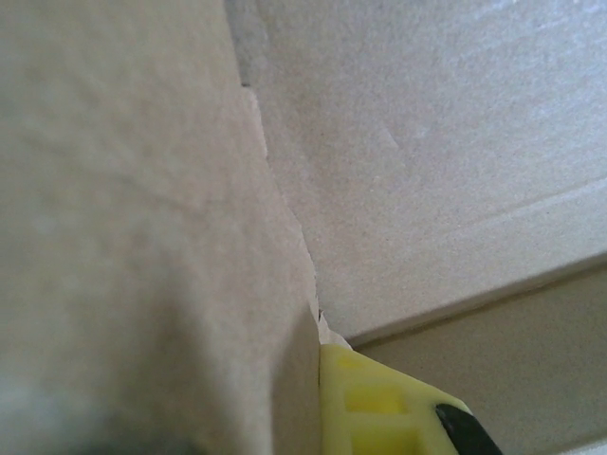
From the camera, how far is the spot at (408, 411), in centimetres? Approximately 6.2 cm.
the depth at the spot at (233, 283), in centimetres? Close to 6.1 cm.
What is the true 3D distance from the spot at (154, 380) to the spot at (233, 283), in centimetres? They're about 2.0 cm apart.
Guess how far the spot at (154, 380) is from the lens. Measure in centimetres. Looks like 4.4 cm.
